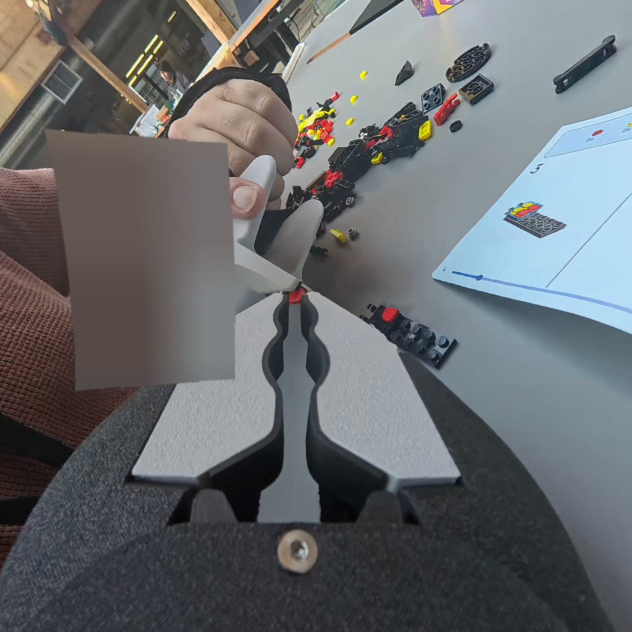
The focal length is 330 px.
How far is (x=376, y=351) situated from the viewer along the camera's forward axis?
9.7cm

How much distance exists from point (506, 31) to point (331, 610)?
36.5 centimetres

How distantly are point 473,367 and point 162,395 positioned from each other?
0.13m

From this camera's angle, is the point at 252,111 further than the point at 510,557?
Yes

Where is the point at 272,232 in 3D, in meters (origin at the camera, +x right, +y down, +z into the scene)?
(-0.027, -0.051, 0.204)

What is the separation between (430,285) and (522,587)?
152 mm

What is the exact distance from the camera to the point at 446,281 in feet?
0.57

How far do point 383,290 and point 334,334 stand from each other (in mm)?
111

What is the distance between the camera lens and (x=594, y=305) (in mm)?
110

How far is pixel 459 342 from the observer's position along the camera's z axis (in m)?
0.16

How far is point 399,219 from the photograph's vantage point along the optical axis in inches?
9.09

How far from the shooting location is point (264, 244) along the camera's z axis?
8.05 inches

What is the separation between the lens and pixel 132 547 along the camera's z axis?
0.05m

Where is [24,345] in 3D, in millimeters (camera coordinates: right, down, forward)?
(-191, 20, 206)

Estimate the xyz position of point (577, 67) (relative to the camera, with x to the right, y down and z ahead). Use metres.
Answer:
(0.140, -0.133, 0.188)

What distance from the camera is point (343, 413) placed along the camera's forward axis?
7.6 cm

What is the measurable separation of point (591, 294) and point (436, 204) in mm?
121

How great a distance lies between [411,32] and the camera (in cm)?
38.7

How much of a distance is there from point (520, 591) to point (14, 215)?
40.3cm
